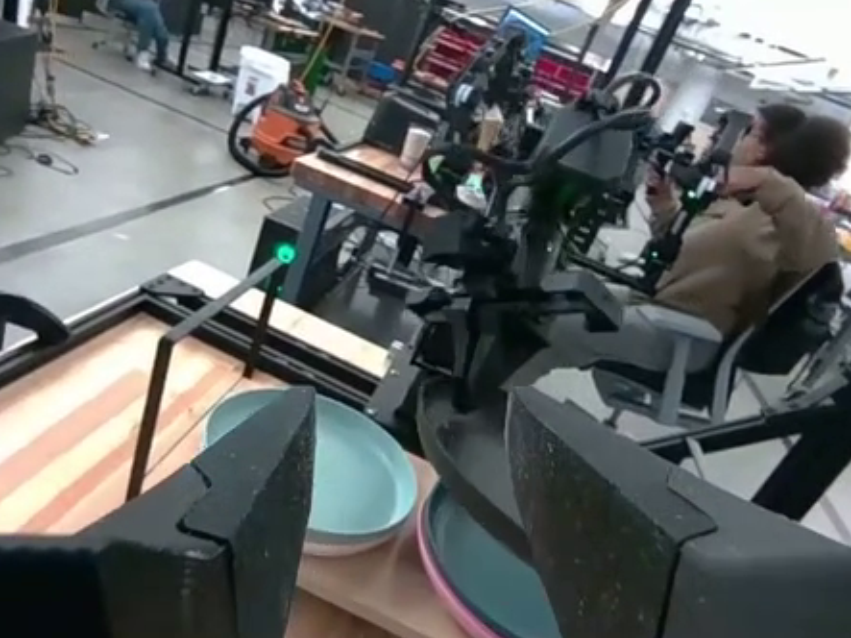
[request] how far ahead of the gripper tips is the teal plate at (365, 490) along its axis
Tell me briefly.
[reply] Roughly 35.2 cm.
[request] the move, not forward, that aims the claw at the teal plate at (365, 490)? Tell me briefly.
[reply] About 1.0 cm to the left and 27.6 cm down.
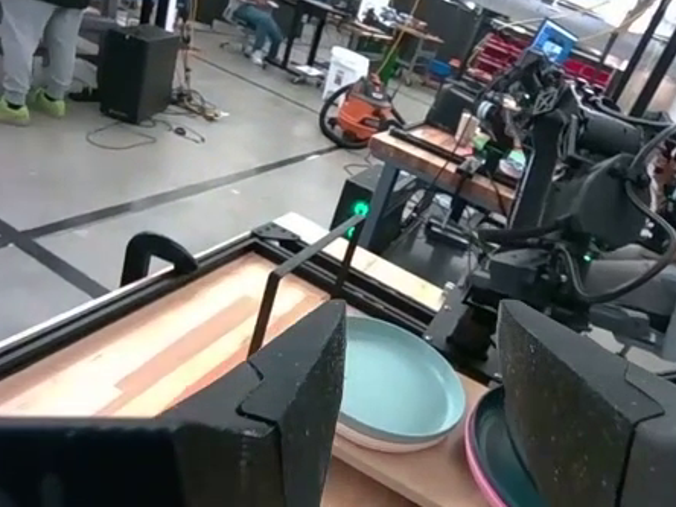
[request] how far ahead of the gripper tips is the teal plate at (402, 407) along its axis
Tell me briefly.
[reply] Roughly 32.7 cm.
